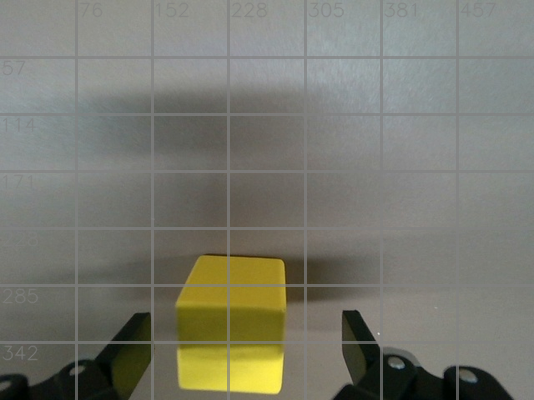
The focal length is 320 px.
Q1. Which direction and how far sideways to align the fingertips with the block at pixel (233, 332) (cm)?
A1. Left by 0.6cm.

